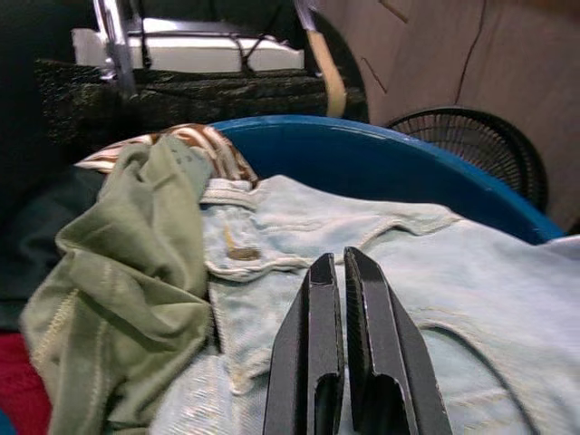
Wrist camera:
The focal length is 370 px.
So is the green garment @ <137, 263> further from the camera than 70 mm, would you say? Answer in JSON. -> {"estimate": true}
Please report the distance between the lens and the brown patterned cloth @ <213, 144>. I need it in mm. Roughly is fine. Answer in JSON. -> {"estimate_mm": 263}
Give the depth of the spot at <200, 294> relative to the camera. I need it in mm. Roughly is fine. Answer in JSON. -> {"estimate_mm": 174}
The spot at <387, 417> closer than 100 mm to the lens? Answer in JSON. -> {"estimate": true}
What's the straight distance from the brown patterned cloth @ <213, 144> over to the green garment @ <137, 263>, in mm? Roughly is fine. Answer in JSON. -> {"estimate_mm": 126}
